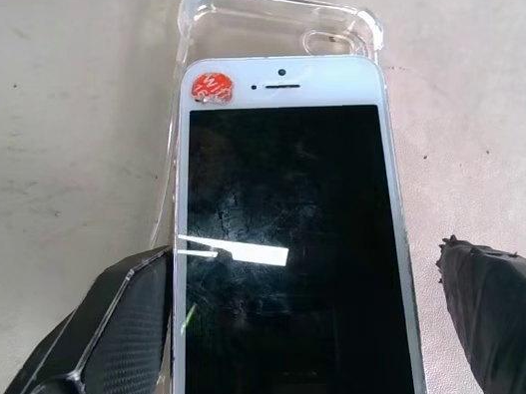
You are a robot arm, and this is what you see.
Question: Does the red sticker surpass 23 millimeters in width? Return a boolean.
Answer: false

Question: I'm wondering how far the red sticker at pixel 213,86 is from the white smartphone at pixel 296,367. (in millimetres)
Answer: 75 millimeters

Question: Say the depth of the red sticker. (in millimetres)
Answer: 106 millimeters

